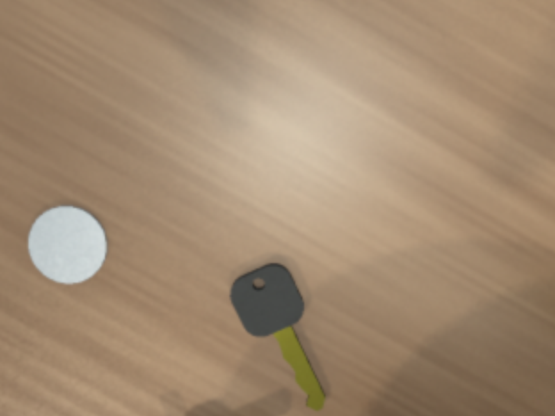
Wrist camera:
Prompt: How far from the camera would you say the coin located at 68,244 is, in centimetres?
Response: 24.4 cm

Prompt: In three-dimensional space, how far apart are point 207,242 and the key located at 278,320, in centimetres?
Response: 3.4 cm

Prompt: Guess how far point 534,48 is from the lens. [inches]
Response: 9.1 in

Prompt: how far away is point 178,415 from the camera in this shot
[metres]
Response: 0.255 m

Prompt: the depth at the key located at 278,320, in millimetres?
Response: 244 mm

